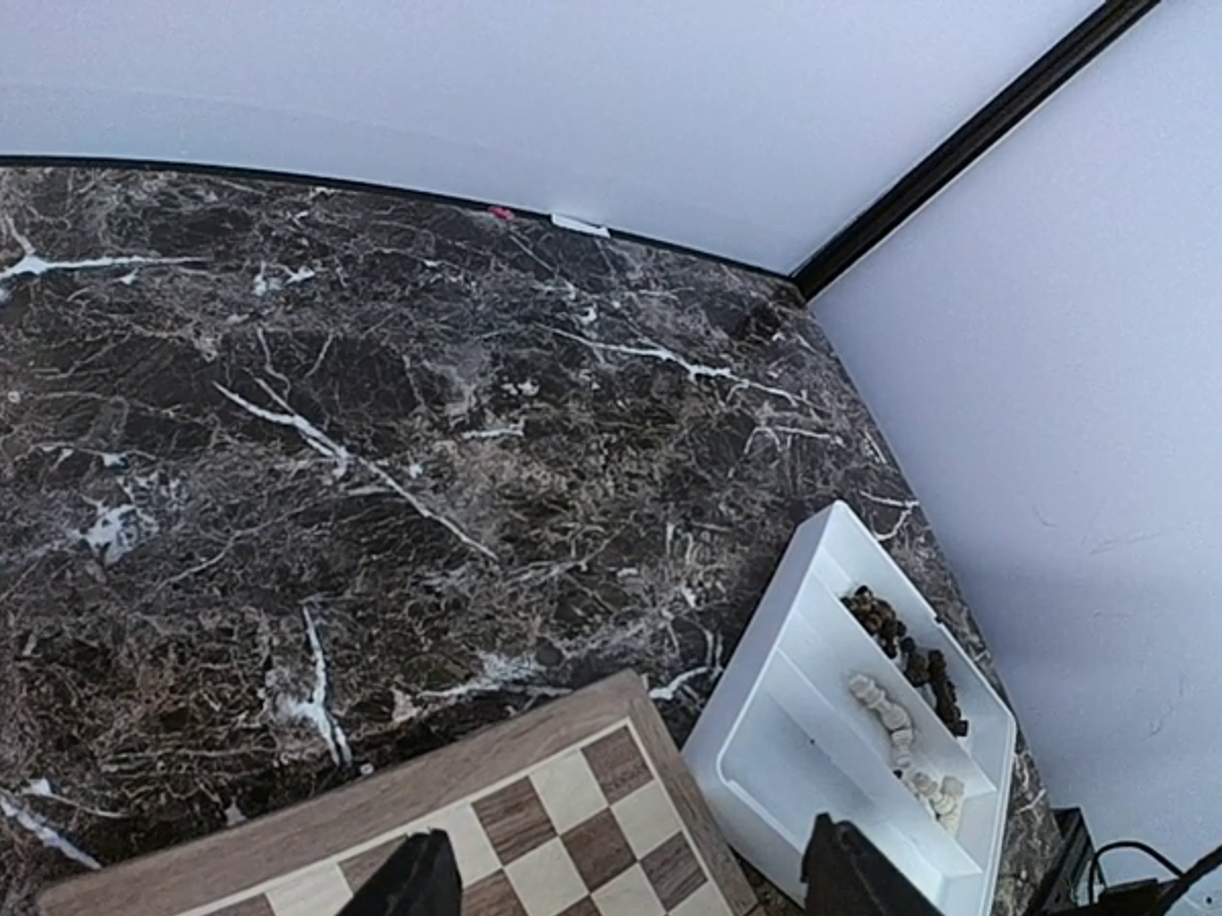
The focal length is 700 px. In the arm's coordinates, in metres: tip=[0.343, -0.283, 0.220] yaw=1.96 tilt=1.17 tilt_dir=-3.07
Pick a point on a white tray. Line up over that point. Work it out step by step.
White tray: at (782, 753)
Going straight down, the gripper lands at: (320, 894)
Gap right in the image: about 0.259 m
Gap up in the image: about 0.102 m
Image right, in the arm's axes = (cos(yaw), sin(yaw)) = (cos(1.96), sin(1.96)) = (-0.379, 0.925)
Image up, in the arm's axes = (-sin(yaw), cos(yaw)) = (-0.925, -0.379)
Move = gap right * image right + gap up * image up = 0.259 * (-0.379, 0.925) + 0.102 * (-0.925, -0.379) = (-0.193, 0.201) m
Goal = tip + move = (0.343, -0.283) + (-0.193, 0.201) = (0.150, -0.082) m
Distance to move = sqrt((-0.193)^2 + 0.201^2) = 0.279 m
Lined up already (within 0.02 m)? 0.279 >= 0.02, so no
